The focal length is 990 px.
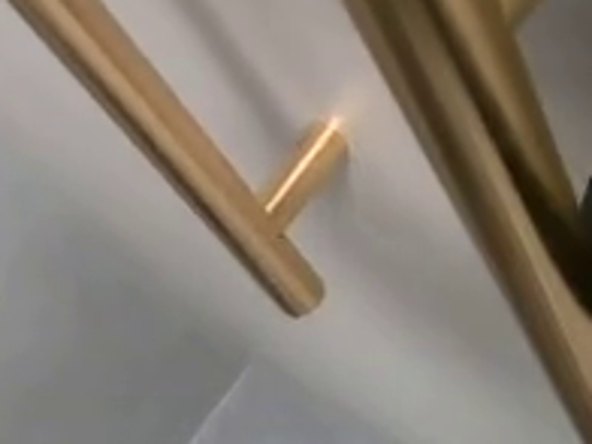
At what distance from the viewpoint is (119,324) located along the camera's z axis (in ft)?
2.298

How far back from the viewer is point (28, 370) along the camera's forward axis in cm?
66.1

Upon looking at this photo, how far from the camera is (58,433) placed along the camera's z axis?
702 millimetres

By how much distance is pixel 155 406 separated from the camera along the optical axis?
2.502 feet

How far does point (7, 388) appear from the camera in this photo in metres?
0.654

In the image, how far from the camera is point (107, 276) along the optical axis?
2.216 ft
